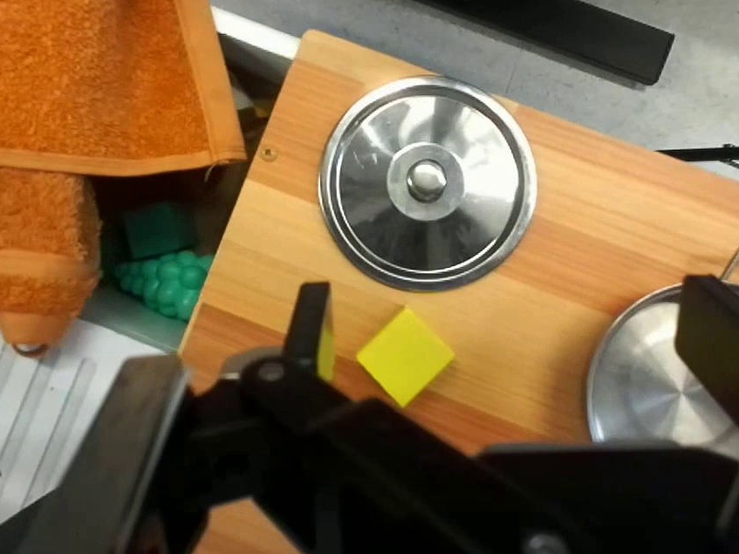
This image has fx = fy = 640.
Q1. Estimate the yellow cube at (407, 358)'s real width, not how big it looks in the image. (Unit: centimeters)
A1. 3.4

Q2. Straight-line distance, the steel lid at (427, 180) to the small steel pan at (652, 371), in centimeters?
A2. 14.3

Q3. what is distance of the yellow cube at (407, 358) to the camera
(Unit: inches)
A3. 11.4

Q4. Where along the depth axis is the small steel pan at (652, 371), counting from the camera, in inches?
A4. 12.3

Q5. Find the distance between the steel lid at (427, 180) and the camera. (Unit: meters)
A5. 0.310

